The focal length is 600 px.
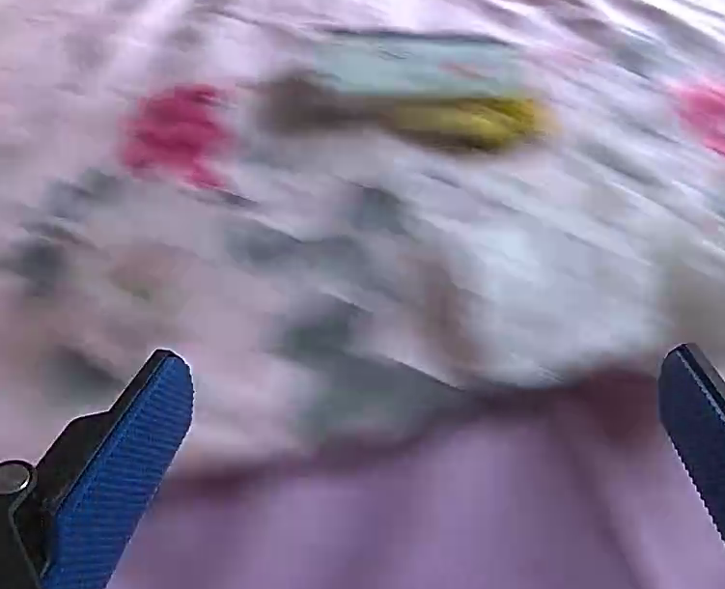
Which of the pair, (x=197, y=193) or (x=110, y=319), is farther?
(x=197, y=193)

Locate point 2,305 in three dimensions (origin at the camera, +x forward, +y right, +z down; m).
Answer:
(0.214, -0.149, 0.011)

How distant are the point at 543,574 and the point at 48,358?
187 mm

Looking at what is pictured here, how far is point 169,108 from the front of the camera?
10.71 inches

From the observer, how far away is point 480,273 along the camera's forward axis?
0.738 feet

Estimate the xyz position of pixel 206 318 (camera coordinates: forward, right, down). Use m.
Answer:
(0.215, -0.058, 0.010)

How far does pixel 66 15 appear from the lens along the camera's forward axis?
33.1 cm

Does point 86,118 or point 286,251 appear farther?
point 86,118

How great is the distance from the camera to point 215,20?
31.0 cm

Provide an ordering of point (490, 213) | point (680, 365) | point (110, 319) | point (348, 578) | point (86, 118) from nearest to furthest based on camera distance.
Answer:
1. point (680, 365)
2. point (348, 578)
3. point (110, 319)
4. point (490, 213)
5. point (86, 118)

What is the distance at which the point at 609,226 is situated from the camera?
0.238m

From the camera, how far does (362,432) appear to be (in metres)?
0.190

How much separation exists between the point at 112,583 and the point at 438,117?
0.232 meters

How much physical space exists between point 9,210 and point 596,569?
0.905ft

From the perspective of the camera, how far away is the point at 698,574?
161mm

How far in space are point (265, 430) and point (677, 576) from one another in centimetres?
14.3

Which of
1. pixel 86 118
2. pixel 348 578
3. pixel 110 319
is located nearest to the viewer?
pixel 348 578

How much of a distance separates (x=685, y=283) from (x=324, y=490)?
0.531ft

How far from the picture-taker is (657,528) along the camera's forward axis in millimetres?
172

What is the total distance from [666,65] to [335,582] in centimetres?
32.2

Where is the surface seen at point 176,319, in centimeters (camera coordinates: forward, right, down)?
(21.5, -6.9, 1.1)

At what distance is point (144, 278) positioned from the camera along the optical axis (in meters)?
0.224

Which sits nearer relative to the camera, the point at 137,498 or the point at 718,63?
the point at 137,498
